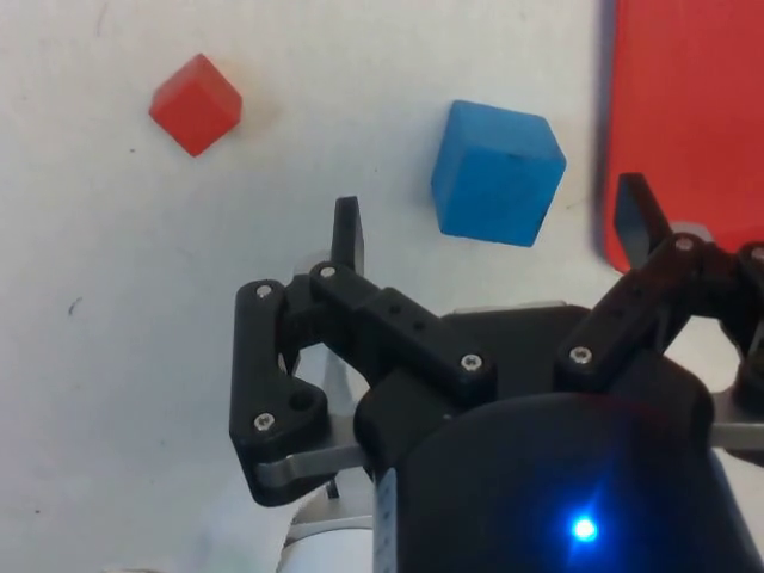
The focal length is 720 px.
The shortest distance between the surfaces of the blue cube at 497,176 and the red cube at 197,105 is 0.098 m.
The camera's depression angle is 52°.
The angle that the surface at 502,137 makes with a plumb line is 0°.
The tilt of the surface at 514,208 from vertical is 88°.
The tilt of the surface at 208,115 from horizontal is 3°.
